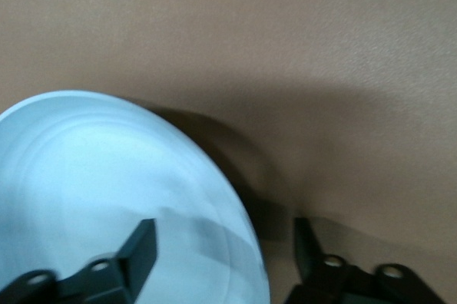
Question: how far sideways is the blue plate @ [97, 182] from the tool tip
(in millimetres)
Answer: left by 81

Question: Looking down the gripper's axis, how far ahead of the tips is the blue plate @ [97, 182], in millimetres?
Answer: 24

